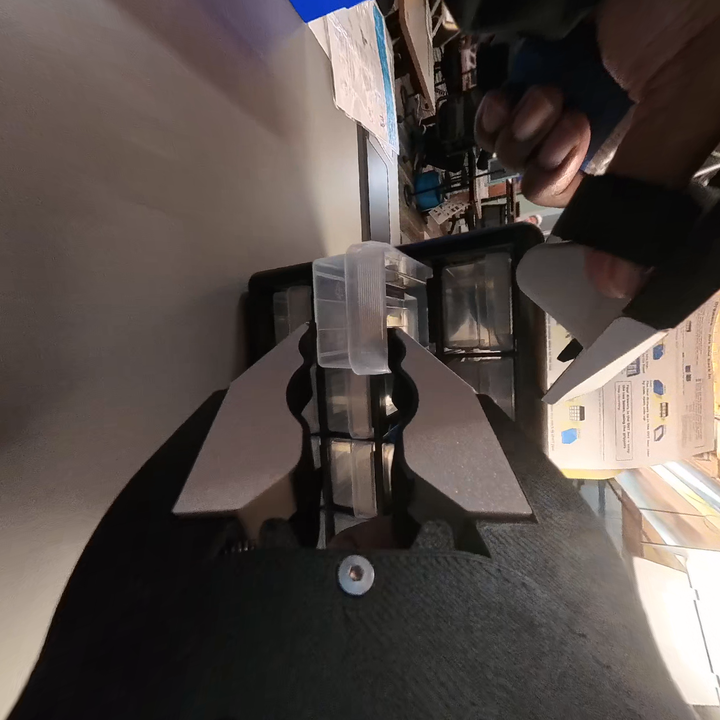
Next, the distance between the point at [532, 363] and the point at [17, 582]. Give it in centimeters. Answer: 26.6
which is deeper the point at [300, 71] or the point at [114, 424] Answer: point at [300, 71]
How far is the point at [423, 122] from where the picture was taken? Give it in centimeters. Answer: 378.0
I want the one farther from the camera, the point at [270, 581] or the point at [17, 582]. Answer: point at [17, 582]
